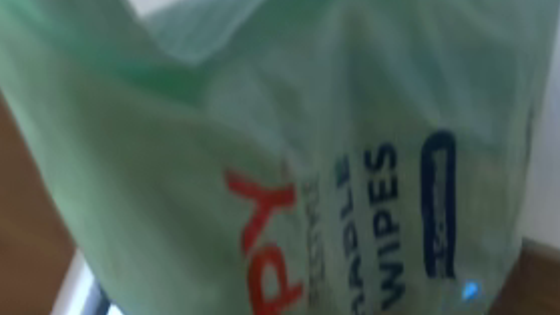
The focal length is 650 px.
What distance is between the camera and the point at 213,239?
0.071 meters

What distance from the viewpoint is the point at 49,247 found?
0.222 m

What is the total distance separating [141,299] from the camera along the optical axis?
7.0 centimetres

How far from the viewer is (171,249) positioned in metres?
0.069

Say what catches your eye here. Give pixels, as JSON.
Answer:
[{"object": "wipes packet", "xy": [306, 179]}]
